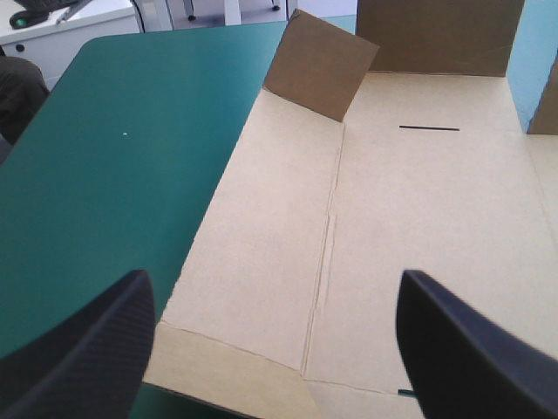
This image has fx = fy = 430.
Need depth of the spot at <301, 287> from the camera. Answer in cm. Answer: Roughly 31.3 cm from the viewpoint.
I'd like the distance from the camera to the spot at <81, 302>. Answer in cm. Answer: 33.0 cm.
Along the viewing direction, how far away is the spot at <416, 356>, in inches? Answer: I'd say 4.2 in.
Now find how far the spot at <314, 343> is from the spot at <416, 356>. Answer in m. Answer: 0.193 m
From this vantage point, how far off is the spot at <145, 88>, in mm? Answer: 596 mm, roughly.
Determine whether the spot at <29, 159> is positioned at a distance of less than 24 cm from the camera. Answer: No.
